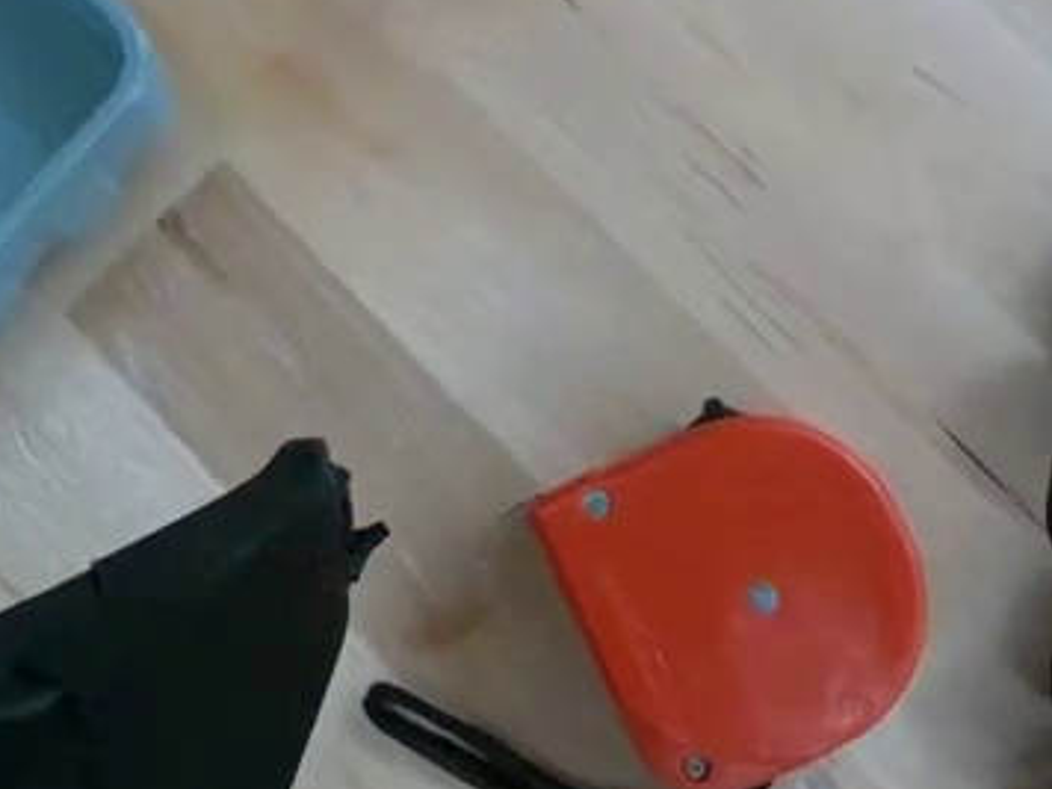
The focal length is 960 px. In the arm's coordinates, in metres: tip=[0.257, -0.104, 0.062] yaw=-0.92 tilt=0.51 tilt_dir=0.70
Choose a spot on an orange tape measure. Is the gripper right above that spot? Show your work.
Orange tape measure: pixel (737, 598)
Going straight down, the gripper lands at: (699, 485)
Error right in the picture ≈ 0.006 m
Error up in the picture ≈ -0.018 m
Picture right, in the arm's axes = (cos(yaw), sin(yaw)) = (cos(-0.92), sin(-0.92)) = (0.606, -0.796)
Picture up, in the arm's axes = (-sin(yaw), cos(yaw)) = (0.796, 0.606)
Move = error right × picture right + error up × picture up = 0.006 × (0.606, -0.796) + (-0.018) × (0.796, 0.606) = (-0.011, -0.016) m
Goal = tip + move = (0.257, -0.104) + (-0.011, -0.016) = (0.246, -0.120) m
Distance to move = √((-0.011)² + (-0.016)²) = 0.019 m
Lined up (within 0.02 m)? 0.019 < 0.02, so yes
